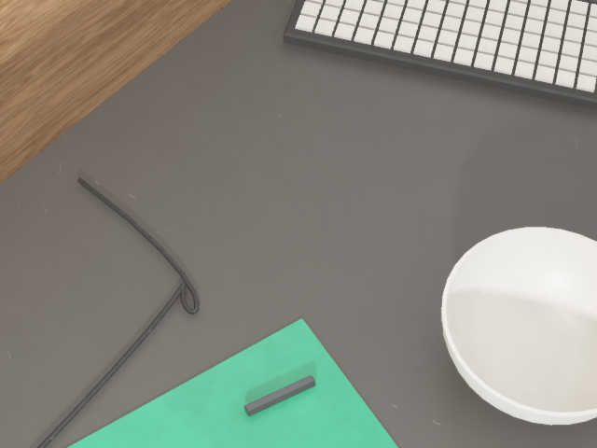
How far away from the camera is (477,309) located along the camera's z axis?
91.8 cm

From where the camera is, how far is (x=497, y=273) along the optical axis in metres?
0.922

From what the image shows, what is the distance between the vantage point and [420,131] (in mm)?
1043

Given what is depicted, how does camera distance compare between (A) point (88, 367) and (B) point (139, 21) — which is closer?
(A) point (88, 367)

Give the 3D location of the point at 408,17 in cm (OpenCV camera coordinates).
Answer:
(10.4, -19.7, 110.1)

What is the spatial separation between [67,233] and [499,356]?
14.54 inches

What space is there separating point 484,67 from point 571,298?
25.2 centimetres

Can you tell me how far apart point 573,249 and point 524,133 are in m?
0.167

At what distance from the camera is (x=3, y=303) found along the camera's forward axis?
3.051 feet

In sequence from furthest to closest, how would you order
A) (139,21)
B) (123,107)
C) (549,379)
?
(139,21)
(123,107)
(549,379)

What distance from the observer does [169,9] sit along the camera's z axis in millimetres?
1396

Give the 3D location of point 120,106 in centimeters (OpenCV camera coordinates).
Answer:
(-16.1, -10.6, 105.1)

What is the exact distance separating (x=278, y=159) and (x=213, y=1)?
50.4 cm

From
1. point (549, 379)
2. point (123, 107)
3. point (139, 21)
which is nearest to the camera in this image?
point (549, 379)

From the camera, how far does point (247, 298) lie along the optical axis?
0.938 metres

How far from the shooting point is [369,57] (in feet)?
3.554

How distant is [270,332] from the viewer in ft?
3.019

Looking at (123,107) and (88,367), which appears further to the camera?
(123,107)

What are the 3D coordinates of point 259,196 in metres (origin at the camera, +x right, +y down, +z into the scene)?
(-0.033, -0.024, 0.997)

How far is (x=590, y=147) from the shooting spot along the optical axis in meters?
1.036

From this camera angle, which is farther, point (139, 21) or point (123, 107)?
point (139, 21)

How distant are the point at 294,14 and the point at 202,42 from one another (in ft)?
0.299

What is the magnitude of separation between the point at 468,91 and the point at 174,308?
13.74 inches
